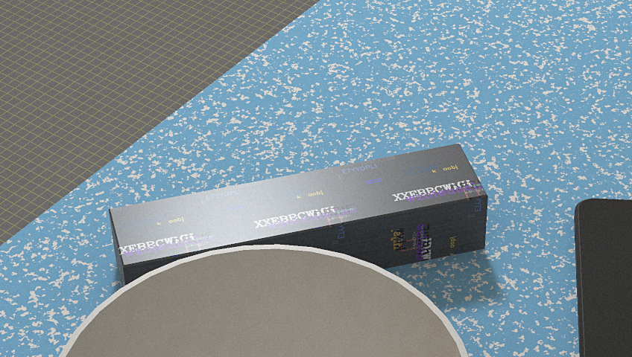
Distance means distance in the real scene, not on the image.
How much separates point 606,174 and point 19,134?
1193 mm

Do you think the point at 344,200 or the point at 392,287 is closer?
the point at 392,287

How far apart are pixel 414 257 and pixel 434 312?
0.335 ft

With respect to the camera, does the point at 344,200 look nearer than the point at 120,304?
No

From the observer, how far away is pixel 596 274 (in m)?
0.770

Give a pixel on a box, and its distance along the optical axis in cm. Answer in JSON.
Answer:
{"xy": [318, 214], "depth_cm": 76.6}

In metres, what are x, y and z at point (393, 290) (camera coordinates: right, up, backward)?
(0.035, -0.051, -0.707)

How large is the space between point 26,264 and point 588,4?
0.392 meters

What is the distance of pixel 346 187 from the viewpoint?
0.782 metres

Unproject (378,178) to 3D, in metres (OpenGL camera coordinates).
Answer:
(0.032, 0.000, -0.786)

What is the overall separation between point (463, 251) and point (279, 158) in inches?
4.92

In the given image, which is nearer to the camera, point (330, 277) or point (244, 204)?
point (330, 277)

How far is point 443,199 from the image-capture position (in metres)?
0.772

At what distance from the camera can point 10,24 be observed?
2.098 meters

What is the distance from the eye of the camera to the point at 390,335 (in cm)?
71.2

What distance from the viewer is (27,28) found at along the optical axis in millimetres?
2090

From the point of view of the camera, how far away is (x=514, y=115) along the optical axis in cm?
88.3

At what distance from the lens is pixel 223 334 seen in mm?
729
